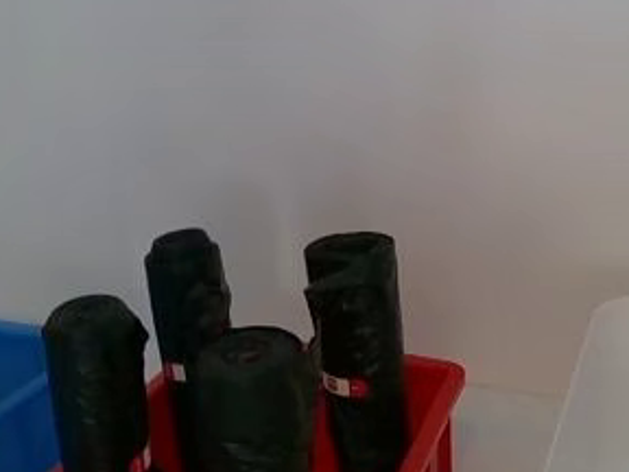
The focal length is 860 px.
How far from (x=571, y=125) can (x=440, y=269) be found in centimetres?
13.9

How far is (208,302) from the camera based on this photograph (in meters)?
0.47

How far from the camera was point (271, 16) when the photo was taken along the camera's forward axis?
586mm

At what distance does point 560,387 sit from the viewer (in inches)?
23.33

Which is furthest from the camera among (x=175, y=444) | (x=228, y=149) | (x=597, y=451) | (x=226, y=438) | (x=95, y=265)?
(x=95, y=265)

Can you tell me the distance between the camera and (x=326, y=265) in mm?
438

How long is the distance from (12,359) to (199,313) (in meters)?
0.19

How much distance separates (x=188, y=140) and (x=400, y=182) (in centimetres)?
16.3

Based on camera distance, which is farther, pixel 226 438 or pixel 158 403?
pixel 158 403

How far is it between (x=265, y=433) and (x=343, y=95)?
302 mm

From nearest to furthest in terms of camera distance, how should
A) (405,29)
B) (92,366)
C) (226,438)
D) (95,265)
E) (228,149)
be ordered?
(226,438) < (92,366) < (405,29) < (228,149) < (95,265)

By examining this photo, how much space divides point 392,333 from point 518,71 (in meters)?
0.19

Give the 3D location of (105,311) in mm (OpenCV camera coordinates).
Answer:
(-89, 33, 389)

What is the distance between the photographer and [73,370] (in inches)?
14.95

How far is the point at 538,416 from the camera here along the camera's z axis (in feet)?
1.88

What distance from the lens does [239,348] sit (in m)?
0.35

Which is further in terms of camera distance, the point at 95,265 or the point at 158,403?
the point at 95,265

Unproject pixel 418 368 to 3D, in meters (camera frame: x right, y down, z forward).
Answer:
(0.063, 0.080, 0.514)

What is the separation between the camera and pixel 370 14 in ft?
1.83

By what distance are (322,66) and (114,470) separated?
0.989 ft

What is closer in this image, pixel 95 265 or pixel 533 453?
pixel 533 453

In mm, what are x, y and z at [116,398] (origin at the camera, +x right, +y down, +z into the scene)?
(-84, 71, 388)

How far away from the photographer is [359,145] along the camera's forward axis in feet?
1.94
